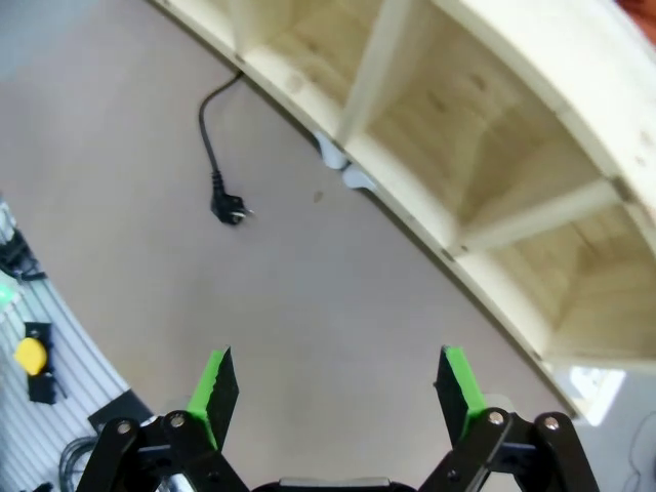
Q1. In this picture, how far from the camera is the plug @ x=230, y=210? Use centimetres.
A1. 44.4 cm.

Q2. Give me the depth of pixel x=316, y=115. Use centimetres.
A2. 43.6 cm.

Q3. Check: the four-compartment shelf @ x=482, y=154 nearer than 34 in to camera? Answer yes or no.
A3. Yes.

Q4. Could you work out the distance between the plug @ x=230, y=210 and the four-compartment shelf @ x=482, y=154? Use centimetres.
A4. 34.2 cm.

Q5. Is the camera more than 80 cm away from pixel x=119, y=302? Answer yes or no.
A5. No.

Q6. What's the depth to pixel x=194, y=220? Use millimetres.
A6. 460 mm.

